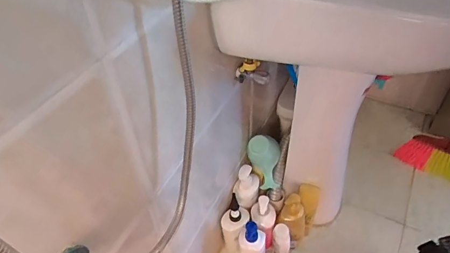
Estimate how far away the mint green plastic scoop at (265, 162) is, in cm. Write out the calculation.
Endpoints: (267, 135), (261, 189)
True span ~ 15.1 cm
Apparent span = sqrt((267 - 261)**2 + (189 - 135)**2) = 54 px
Focal length ~ 350 px
Distance = focal length * true span / apparent span = 350 * 15.1 / 54 = 97.9 cm
